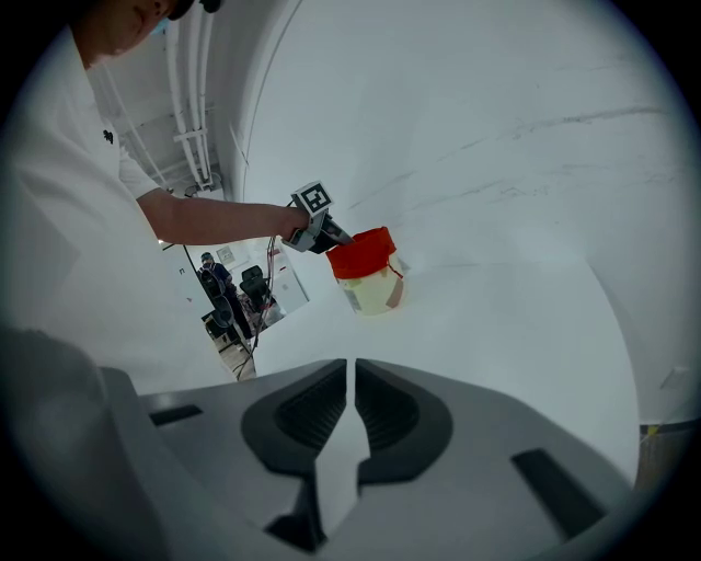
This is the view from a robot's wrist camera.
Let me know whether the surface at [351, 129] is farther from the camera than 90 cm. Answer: No.
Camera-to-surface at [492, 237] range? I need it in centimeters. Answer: 35.6 cm.
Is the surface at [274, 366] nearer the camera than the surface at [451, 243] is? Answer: Yes.
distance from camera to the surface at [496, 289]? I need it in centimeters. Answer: 28.3 cm.
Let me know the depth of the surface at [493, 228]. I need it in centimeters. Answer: 34.4 cm.
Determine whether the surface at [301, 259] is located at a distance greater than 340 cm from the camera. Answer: No.
